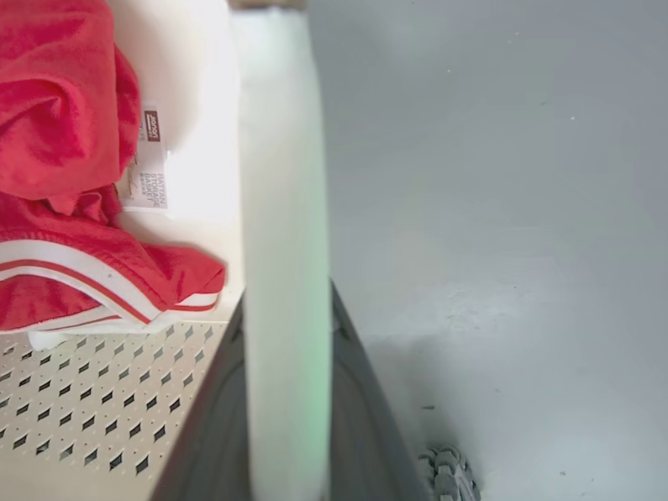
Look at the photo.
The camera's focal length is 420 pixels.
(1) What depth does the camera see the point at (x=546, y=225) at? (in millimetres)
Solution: ~289mm
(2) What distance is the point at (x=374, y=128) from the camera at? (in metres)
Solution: ~0.28m
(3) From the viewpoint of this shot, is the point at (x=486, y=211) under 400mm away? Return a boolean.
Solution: true
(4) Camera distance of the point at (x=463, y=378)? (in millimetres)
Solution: ~342mm
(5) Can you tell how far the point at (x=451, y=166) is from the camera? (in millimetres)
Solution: ~282mm
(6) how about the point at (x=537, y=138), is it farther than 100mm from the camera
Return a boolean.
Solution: true
